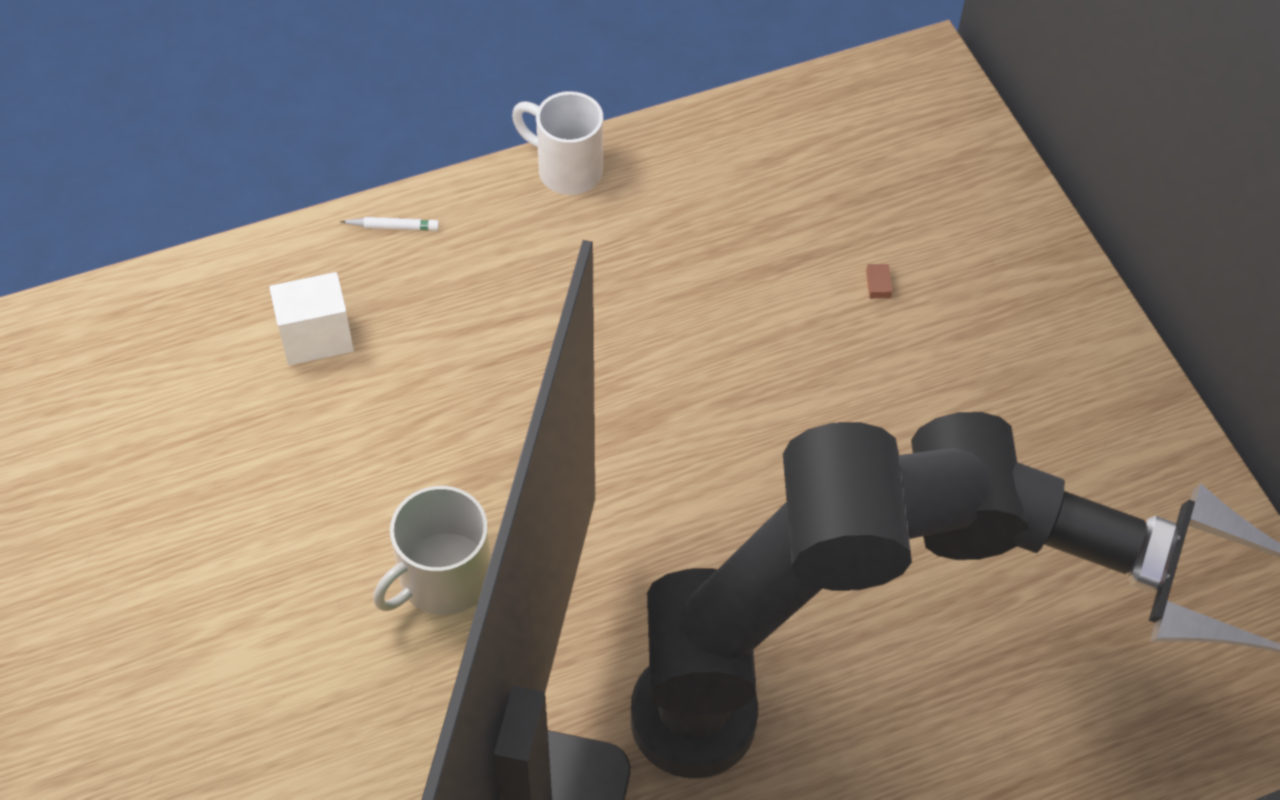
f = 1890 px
the pen @ (x=395, y=223) camera range: 6.4 ft.
the block @ (x=879, y=281) camera range: 6.3 ft.
the point at (x=709, y=729) camera range: 5.3 ft.
the point at (x=49, y=345) camera range: 6.2 ft.
the mug @ (x=566, y=141) camera range: 6.3 ft.
